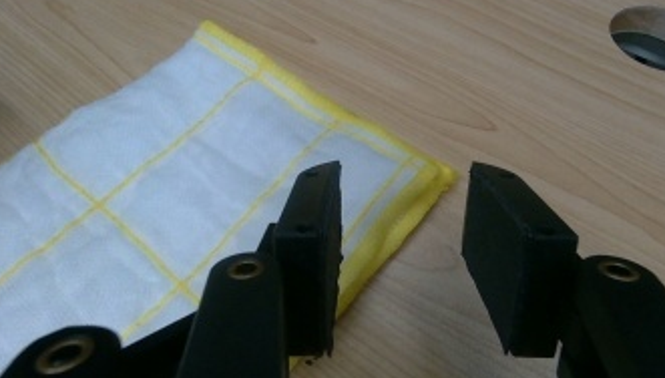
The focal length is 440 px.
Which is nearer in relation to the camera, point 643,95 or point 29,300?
point 29,300

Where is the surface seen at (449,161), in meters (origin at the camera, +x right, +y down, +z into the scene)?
(0.048, -0.011, 0.176)

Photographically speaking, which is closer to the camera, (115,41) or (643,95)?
(643,95)

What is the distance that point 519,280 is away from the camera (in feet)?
0.24

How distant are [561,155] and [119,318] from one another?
0.17m

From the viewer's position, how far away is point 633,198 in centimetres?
16.1

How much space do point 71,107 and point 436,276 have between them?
17.7 cm

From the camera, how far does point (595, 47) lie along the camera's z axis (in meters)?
0.20

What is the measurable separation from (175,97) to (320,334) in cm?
15.1

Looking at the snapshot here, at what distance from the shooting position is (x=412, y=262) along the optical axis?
0.15 m

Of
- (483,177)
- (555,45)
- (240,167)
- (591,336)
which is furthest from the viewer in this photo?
(555,45)

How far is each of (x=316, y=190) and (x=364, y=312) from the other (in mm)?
72

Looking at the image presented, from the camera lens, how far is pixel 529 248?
7.1 cm

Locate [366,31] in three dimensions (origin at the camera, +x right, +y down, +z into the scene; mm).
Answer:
(18, -80, 220)

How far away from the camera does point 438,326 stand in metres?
0.14

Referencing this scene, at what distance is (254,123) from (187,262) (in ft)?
0.20

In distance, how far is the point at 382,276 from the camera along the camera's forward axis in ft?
0.50

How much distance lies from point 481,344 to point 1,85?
239 millimetres

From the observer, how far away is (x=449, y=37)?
214 mm

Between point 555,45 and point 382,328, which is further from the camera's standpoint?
point 555,45

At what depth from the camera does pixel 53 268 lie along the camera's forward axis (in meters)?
0.15

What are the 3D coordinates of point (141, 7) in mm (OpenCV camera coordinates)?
(-103, -99, 241)

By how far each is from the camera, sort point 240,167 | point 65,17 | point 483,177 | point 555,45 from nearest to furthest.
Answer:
point 483,177 < point 240,167 < point 555,45 < point 65,17
